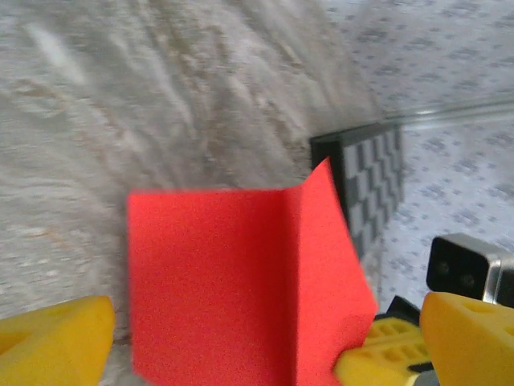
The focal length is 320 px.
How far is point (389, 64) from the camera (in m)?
0.592
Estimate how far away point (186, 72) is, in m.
0.234
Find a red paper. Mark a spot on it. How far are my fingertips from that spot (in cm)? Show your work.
Where the fingertips would meet: pixel (265, 312), depth ~ 9.3 cm
Red paper: pixel (250, 293), depth ~ 16.6 cm
Ahead = object depth - fingertip depth = 16.6 - 9.3 = 7.3 cm
Right of the fingertips ~ -0.7 cm
Down from the fingertips ~ 1.8 cm
Distance = sqrt(ahead**2 + right**2 + down**2) = sqrt(7.3**2 + (-0.7)**2 + 1.8**2) = 7.6 cm
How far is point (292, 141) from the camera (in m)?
0.368
